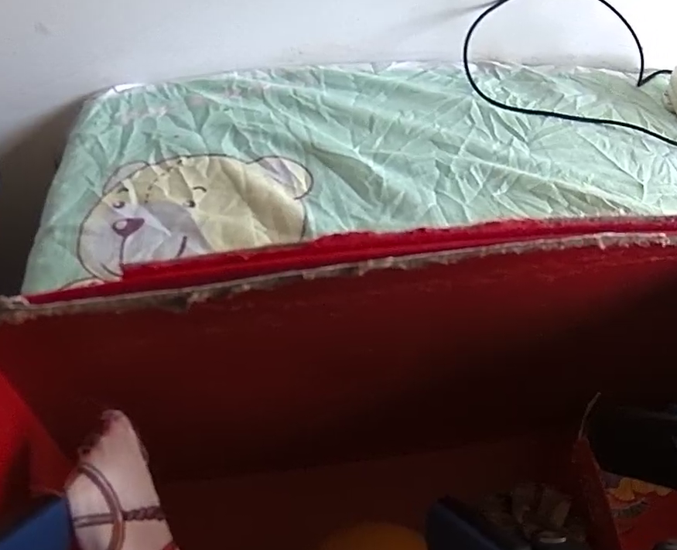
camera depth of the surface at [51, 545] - 4.2 inches
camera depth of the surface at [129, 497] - 5.3 inches
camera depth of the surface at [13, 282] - 24.0 inches
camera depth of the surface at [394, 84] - 18.8 inches
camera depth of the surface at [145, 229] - 13.8 inches
